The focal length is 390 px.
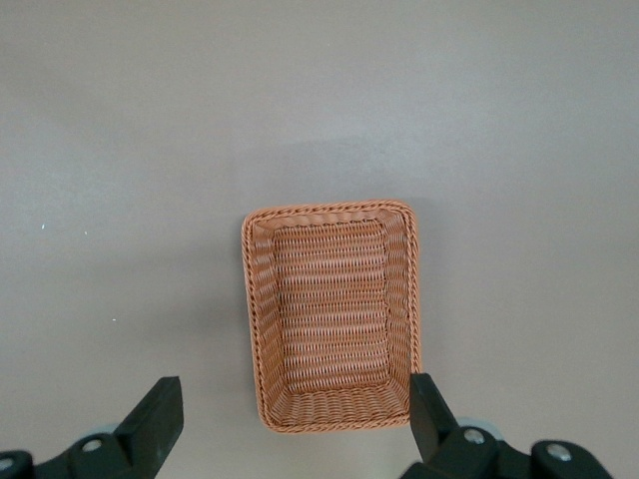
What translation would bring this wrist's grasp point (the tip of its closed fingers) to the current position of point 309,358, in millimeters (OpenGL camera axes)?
(-10, -128, -453)

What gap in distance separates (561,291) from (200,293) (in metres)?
0.571

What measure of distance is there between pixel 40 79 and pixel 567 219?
0.822m

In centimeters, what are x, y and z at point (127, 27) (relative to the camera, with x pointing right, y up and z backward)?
(-28.3, 31.1, -55.7)

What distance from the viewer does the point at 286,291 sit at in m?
0.603

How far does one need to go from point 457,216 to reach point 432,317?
0.541 ft

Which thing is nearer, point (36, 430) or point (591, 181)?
point (591, 181)

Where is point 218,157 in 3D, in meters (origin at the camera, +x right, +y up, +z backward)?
(-0.157, 0.127, -0.582)

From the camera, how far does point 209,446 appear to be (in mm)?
646

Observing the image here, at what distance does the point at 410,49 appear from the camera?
0.557 meters

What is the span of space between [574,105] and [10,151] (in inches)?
33.48

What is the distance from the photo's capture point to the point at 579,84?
56.1 cm

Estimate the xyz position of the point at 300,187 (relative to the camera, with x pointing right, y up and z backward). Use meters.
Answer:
(-0.033, 0.082, -0.587)

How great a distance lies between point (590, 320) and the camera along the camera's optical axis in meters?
0.610

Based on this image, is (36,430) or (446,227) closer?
(446,227)

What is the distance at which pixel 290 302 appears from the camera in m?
0.606

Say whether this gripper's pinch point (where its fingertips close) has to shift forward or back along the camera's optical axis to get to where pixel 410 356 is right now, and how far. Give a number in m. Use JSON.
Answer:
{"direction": "forward", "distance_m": 0.399}

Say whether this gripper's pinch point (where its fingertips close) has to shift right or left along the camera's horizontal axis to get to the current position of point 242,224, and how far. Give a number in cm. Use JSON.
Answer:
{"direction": "left", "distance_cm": 10.1}

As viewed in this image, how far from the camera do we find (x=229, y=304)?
614mm

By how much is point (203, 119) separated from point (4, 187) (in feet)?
1.078

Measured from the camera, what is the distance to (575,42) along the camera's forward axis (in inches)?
21.76

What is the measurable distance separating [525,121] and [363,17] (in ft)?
0.925

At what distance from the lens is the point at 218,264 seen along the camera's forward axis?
60.6cm

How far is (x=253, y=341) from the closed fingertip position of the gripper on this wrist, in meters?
0.411
